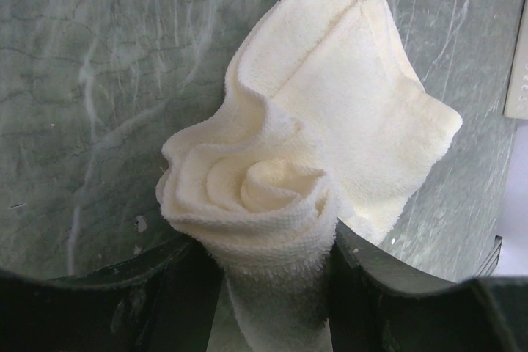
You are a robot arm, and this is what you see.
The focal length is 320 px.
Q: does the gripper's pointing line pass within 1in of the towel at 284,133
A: no
